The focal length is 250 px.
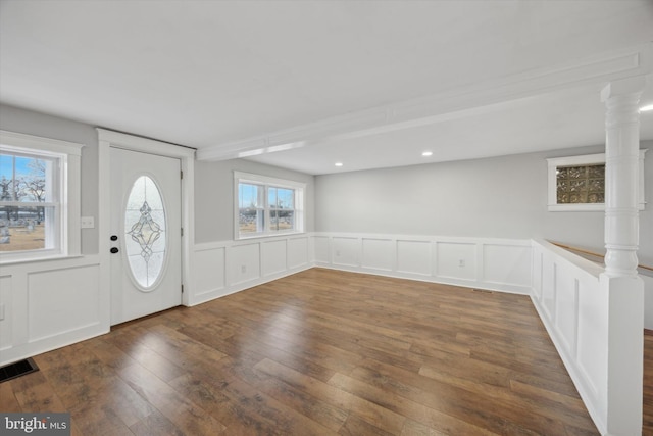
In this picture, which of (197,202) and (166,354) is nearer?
(166,354)

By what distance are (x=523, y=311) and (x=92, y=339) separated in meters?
5.33

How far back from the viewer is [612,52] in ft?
5.22

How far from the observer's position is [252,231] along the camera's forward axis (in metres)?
5.07

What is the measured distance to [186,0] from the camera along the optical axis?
3.98ft

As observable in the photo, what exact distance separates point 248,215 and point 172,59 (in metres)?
3.51

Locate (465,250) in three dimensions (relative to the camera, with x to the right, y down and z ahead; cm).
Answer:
(259, 61, 474)

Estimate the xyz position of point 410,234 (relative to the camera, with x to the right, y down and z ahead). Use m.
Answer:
(1.76, 0.34, 5.32)

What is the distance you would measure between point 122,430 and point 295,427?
1.09m

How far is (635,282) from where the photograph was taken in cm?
150

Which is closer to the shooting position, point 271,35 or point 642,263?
point 271,35

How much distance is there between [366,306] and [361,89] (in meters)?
2.89

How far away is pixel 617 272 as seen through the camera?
1.54 metres

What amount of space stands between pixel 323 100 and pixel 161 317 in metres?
3.41

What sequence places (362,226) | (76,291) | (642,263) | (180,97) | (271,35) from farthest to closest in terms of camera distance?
(362,226) → (642,263) → (76,291) → (180,97) → (271,35)

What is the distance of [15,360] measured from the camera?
2367 millimetres

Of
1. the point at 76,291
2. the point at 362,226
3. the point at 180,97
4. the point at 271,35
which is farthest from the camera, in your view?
the point at 362,226

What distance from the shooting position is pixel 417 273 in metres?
5.19

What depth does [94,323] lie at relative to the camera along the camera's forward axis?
287cm

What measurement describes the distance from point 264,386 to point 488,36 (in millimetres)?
2832

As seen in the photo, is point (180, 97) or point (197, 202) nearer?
point (180, 97)

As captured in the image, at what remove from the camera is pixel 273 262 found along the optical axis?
17.4 ft

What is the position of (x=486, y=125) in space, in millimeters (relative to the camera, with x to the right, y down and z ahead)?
(1835, -1067, 2928)
